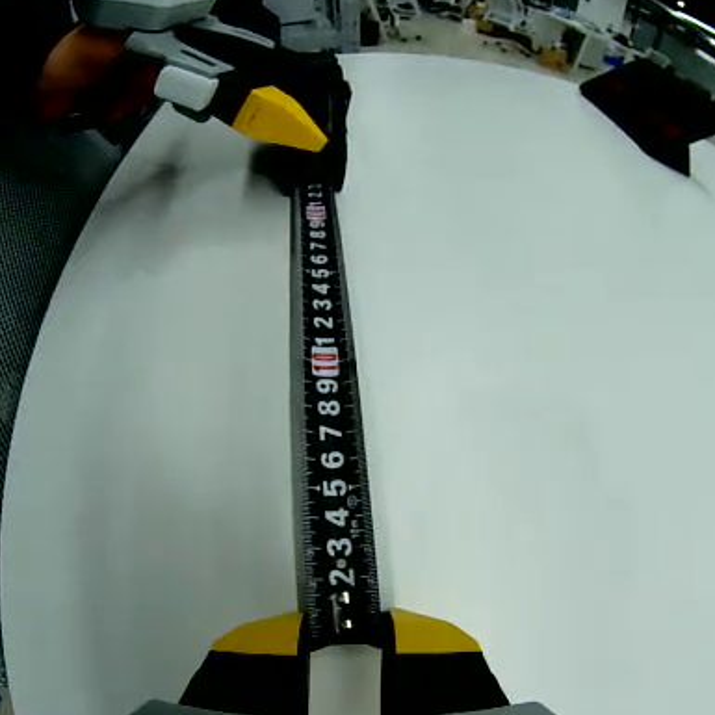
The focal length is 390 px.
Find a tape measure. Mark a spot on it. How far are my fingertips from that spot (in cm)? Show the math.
Where the fingertips would meet: at (359, 596), depth: about 12.5 cm
Tape measure: at (335, 532), depth: about 11.9 cm
Ahead = object depth - fingertip depth = 11.9 - 12.5 = -0.6 cm
Right of the fingertips: about -0.8 cm
Down from the fingertips: about -2.6 cm
Distance = sqrt(ahead^2 + right^2 + down^2) = sqrt((-0.6)^2 + (-0.8)^2 + (-2.6)^2) = 2.8 cm
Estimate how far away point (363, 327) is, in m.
0.169
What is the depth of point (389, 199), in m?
0.206
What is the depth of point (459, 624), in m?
0.122
